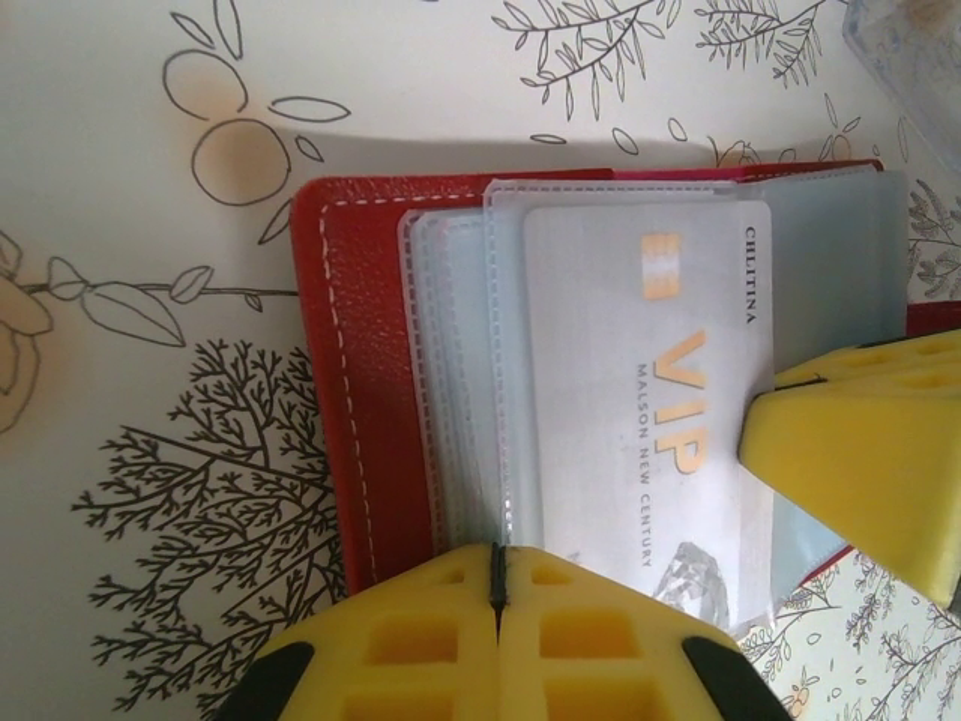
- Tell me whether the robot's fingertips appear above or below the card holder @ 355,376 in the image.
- below
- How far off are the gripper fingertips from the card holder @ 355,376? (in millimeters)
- 40 mm
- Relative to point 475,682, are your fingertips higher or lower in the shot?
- higher
